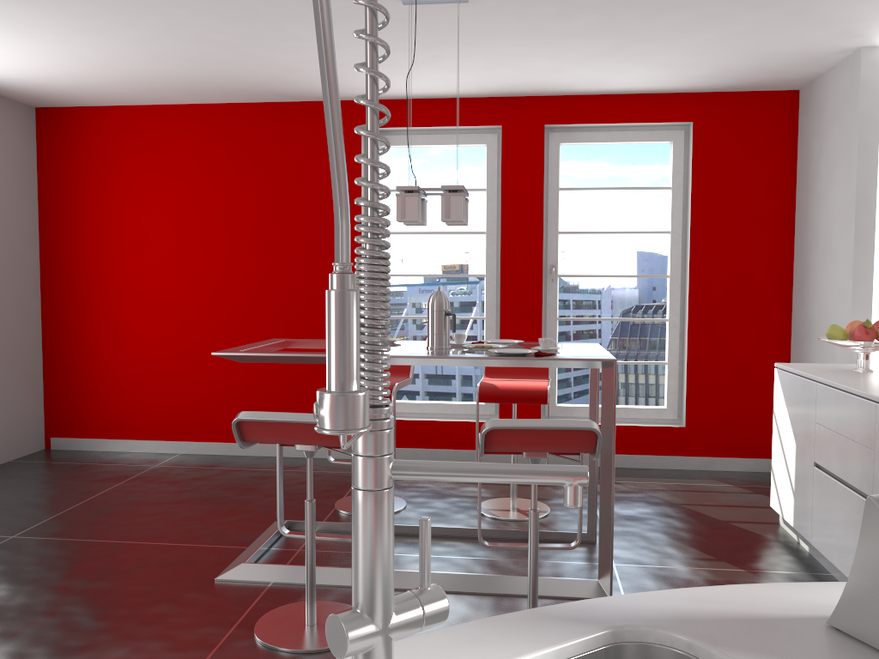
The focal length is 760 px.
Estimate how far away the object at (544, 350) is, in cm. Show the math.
Edge pixels: (530, 348), (558, 350)
Actual span ≈ 12.7 cm
Apparent span = sqrt((558 - 530)^2 + (350 - 348)^2) = 28 px
Depth = focal length * actual span / apparent span = 760 * 12.7 / 28 = 344.7 cm
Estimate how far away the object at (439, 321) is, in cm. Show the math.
Edge pixels: (439, 288), (438, 355)
Actual span ≈ 30.8 cm
Apparent span = sqrt((439 - 438)^2 + (355 - 288)^2) = 67 px
Depth = focal length * actual span / apparent span = 760 * 30.8 / 67 = 349.4 cm
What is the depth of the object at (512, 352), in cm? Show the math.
Edge pixels: (487, 351), (537, 352)
Actual span ≈ 21.4 cm
Apparent span = sqrt((537 - 487)^2 + (352 - 351)^2) = 50 px
Depth = focal length * actual span / apparent span = 760 * 21.4 / 50 = 325.3 cm
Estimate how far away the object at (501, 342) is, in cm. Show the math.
Edge pixels: (483, 341), (524, 341)
Actual span ≈ 20.2 cm
Apparent span = 524 - 483 = 41 px
Depth = focal length * actual span / apparent span = 760 * 20.2 / 41 = 374.4 cm
